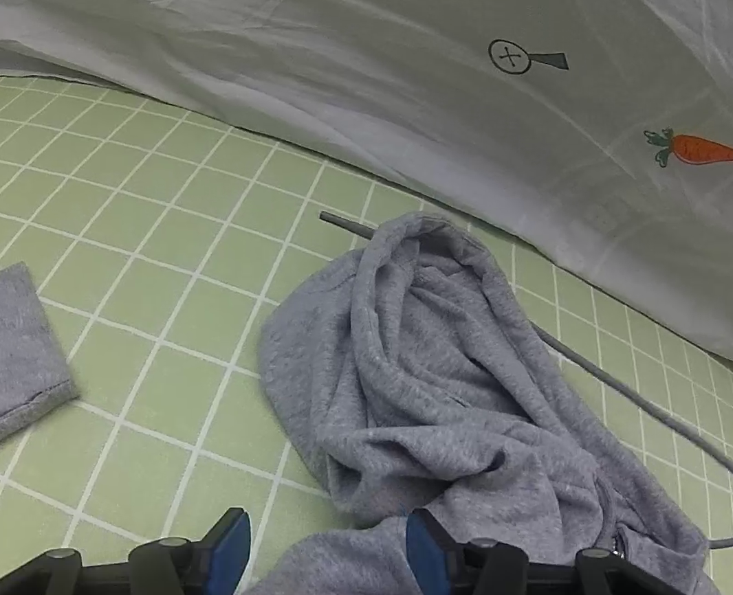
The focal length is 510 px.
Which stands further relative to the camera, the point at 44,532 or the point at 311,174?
the point at 311,174

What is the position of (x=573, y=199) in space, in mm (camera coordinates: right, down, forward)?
(158, -80, 367)

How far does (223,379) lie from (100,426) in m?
0.063

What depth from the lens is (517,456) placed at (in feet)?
0.606

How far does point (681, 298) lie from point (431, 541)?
15.33 inches

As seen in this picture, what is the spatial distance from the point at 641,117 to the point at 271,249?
0.845ft

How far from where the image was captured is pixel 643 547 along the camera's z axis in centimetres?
21.8

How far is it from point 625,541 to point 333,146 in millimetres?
318

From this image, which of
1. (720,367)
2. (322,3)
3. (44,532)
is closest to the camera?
(44,532)

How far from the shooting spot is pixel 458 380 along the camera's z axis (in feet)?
0.905

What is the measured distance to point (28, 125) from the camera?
1.029ft

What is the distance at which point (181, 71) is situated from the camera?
348mm

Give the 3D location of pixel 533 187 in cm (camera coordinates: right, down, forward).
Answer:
(12.6, -8.7, 37.2)

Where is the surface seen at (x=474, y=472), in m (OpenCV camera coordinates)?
(0.042, 0.065, 0.184)

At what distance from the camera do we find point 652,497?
24.2 centimetres

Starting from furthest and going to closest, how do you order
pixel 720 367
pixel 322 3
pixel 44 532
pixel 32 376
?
pixel 720 367 > pixel 322 3 > pixel 32 376 > pixel 44 532

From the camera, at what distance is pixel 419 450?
0.177m

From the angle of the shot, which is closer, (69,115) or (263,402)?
(263,402)

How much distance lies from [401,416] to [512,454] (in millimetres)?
49

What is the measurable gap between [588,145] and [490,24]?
0.353 feet

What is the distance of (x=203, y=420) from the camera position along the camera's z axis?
220 millimetres

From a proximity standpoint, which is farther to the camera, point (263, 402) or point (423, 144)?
point (423, 144)

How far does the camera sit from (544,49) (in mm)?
284
